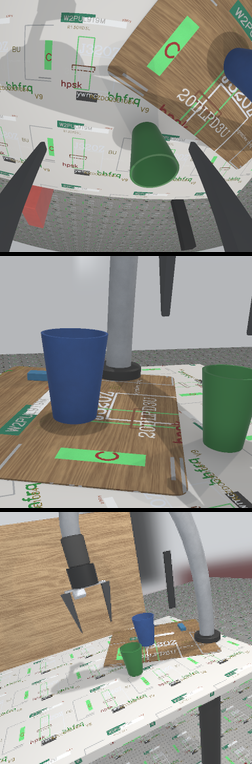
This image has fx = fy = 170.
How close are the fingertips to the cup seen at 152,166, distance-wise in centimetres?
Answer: 16.6 centimetres
